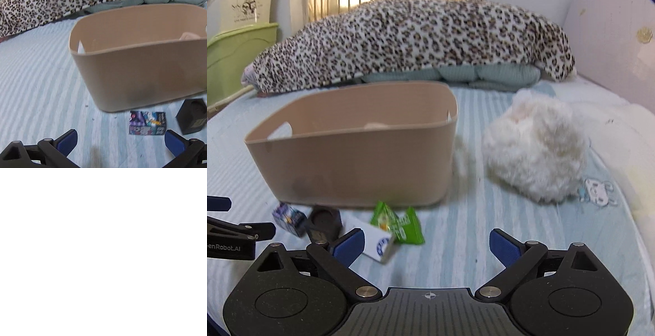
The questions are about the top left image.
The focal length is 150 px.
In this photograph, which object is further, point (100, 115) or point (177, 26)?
point (177, 26)

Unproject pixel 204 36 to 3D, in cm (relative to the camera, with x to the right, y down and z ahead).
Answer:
(24.0, -12.4, 28.5)

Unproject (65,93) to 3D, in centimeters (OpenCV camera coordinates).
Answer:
(-7.5, 1.9, 28.3)

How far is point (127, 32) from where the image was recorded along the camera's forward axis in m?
0.33

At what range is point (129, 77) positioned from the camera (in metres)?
0.18

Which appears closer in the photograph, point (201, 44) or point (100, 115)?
point (201, 44)

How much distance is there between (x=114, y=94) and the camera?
0.650ft

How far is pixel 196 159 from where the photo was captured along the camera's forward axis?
6.6 cm

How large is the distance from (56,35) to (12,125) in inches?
16.01

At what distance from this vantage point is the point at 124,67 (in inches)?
6.47

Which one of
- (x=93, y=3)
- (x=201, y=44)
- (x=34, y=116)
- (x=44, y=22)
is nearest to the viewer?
(x=201, y=44)

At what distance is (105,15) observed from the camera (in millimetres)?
305

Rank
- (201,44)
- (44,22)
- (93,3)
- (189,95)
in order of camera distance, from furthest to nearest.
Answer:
(44,22) > (93,3) > (189,95) > (201,44)

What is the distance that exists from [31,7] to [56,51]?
459 millimetres

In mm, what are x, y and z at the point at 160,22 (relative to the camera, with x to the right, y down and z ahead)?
(135, -155, 319)

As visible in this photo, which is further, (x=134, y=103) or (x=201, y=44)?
(x=134, y=103)

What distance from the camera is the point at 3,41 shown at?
0.75 metres

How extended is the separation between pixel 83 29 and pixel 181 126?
260mm

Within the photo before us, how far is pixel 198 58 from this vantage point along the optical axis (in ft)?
0.52

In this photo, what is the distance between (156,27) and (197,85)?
19.2 centimetres

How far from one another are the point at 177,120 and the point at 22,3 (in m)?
0.89

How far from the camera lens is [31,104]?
28.0 cm

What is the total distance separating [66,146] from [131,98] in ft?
0.39
